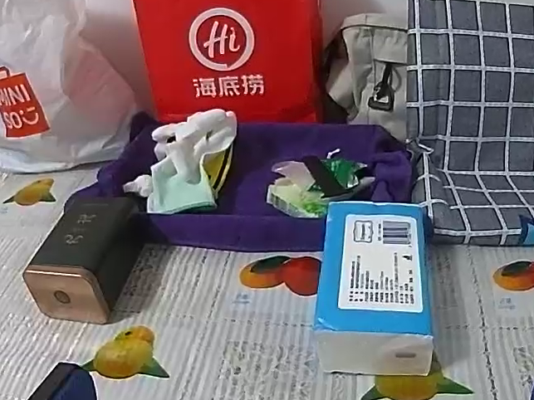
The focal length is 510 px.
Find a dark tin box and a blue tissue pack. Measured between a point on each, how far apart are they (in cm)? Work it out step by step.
Dark tin box: at (85, 260), depth ≈ 43.2 cm
Blue tissue pack: at (375, 285), depth ≈ 39.8 cm
Offset across the image ≈ 25.6 cm
Depth offset = 43.2 - 39.8 = 3.4 cm
Total distance = √(offset across the image² + depth offset²) = √(25.6² + 3.4²) = 25.8 cm
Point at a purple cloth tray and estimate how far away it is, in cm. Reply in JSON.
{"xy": [255, 226], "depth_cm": 51.1}
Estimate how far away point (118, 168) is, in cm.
61.1
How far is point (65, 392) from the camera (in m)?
0.092
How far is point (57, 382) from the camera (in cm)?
9.3
